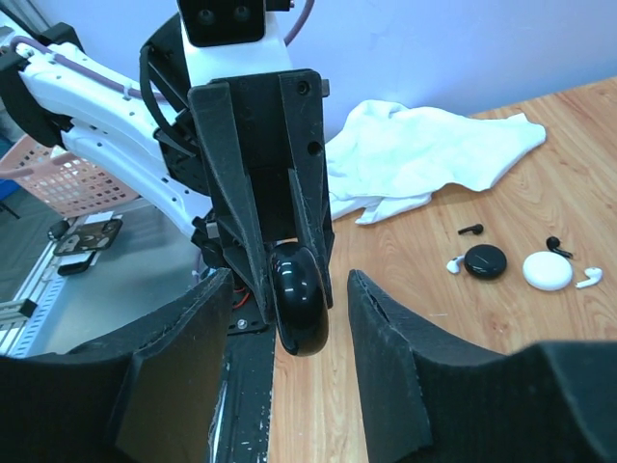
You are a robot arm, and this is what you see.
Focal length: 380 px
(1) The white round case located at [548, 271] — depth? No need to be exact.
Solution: approximately 0.42 m
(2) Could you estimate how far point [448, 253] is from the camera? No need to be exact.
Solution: approximately 0.50 m
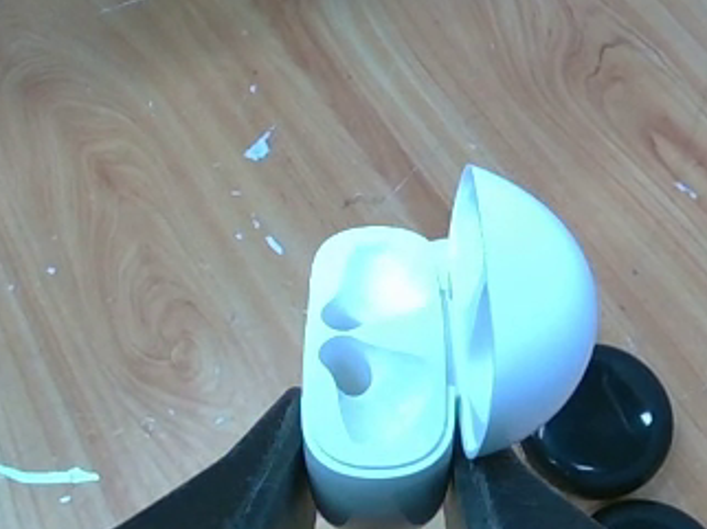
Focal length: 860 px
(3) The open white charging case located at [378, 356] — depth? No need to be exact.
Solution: approximately 0.12 m
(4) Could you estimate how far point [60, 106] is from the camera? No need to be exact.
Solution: approximately 0.34 m
